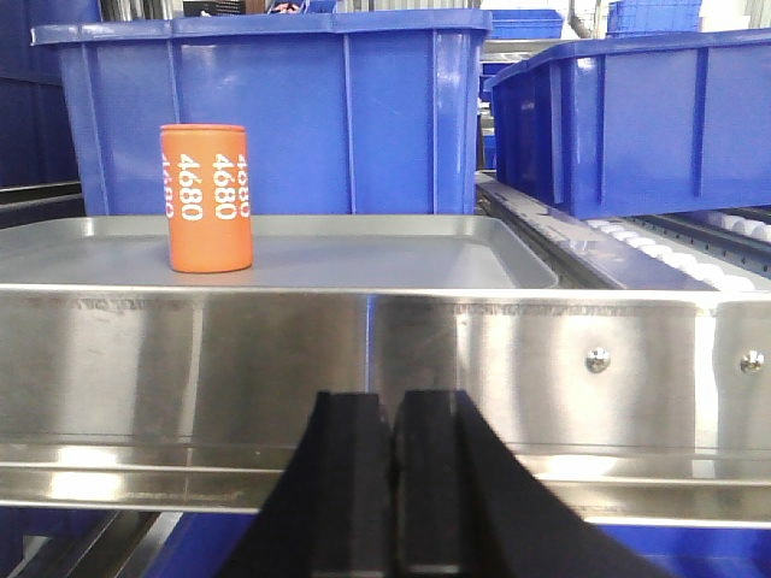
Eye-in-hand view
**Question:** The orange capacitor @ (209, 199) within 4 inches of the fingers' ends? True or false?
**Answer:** False

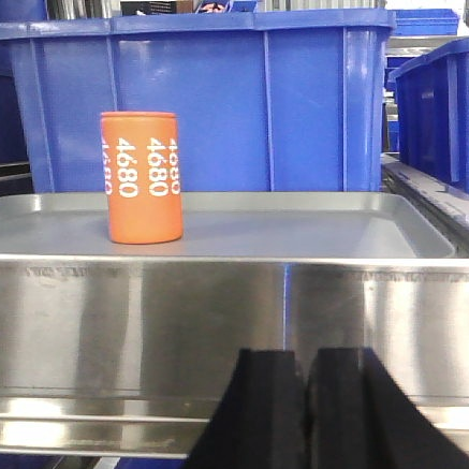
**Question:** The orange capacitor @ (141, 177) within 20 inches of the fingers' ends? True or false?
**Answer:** True

